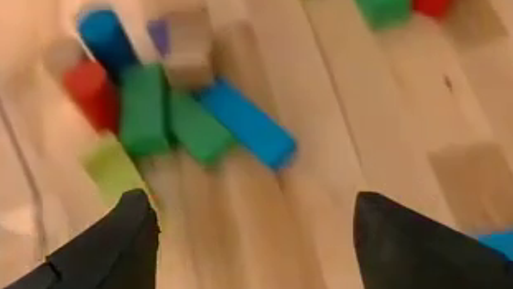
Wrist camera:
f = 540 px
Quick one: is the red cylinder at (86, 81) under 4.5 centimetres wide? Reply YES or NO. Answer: YES
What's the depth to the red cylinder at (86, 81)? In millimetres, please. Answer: 354 millimetres
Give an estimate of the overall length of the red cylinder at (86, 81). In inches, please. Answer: 2.1 inches
